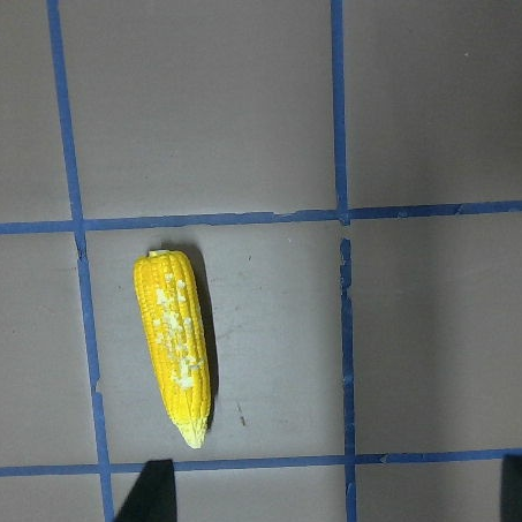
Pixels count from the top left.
Is the corn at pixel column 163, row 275 positioned to the left or right of the gripper in this frame?
Answer: The corn lies to the gripper's left.
What is the up/down distance the TCP must travel in the tool frame to align with the corn?
Answer: To bring the jaws onto the corn vertically in the wrist view, the gripper should travel 2.8 centimeters up.
Robot, how far forward along the gripper's pointing direction is the corn from your fingertips?
Answer: The forward distance from the fingertips along the approach axis to the corn is 30.0 centimeters.
